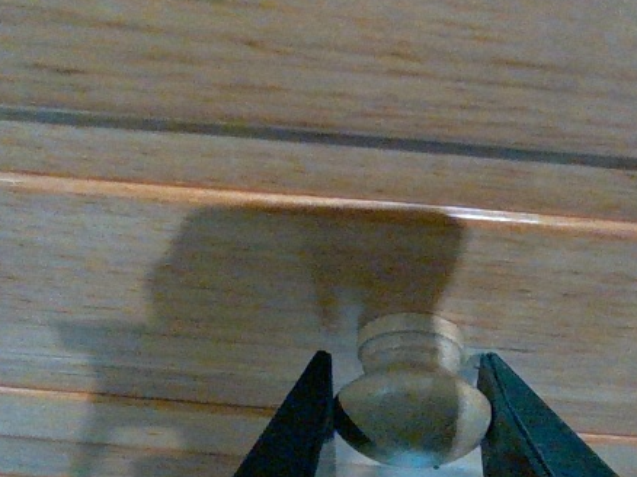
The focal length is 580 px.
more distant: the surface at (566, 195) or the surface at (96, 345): the surface at (96, 345)
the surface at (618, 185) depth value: 65 mm
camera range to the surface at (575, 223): 69 mm
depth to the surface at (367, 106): 61 mm
